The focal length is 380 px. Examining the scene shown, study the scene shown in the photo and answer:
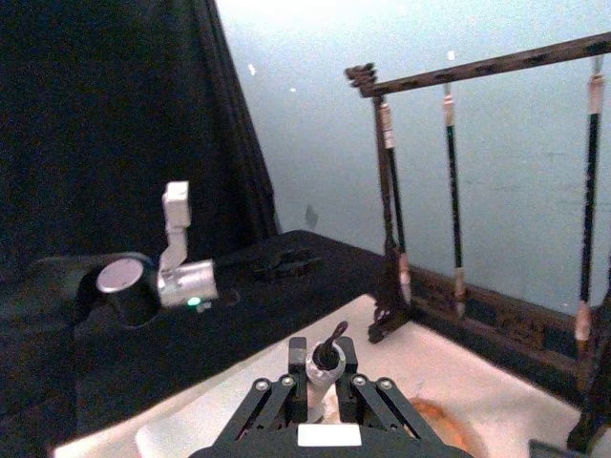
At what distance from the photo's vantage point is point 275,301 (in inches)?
27.94

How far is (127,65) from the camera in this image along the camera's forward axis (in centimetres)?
93.4

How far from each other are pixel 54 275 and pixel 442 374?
0.517 m

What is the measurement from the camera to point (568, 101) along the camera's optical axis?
42.6 centimetres

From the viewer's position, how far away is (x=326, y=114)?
2.650 feet

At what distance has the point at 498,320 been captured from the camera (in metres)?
0.408

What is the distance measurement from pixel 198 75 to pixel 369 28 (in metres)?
0.586

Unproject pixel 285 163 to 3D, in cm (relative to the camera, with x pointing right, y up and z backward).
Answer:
(-4.8, 18.1, -103.4)

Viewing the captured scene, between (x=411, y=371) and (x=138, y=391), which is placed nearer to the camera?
(x=411, y=371)

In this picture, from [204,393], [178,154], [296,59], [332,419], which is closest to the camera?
[332,419]

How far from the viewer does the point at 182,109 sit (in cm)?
102.6

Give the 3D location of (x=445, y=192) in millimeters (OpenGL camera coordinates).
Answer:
(233, 61, -615)

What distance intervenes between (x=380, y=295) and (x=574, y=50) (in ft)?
1.151

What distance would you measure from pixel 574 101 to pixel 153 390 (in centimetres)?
65.4

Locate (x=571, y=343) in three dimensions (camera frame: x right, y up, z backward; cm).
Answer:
(27.2, -11.6, -37.7)

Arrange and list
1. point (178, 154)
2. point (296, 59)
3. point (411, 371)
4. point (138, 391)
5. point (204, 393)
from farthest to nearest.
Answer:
point (178, 154) → point (296, 59) → point (138, 391) → point (204, 393) → point (411, 371)

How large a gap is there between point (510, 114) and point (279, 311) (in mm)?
468

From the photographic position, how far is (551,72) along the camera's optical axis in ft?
1.412

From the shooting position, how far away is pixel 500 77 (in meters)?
0.480

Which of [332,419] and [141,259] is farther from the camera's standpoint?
[141,259]

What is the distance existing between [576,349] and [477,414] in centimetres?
11.8

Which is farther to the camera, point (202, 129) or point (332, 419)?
point (202, 129)

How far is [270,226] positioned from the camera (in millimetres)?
1200
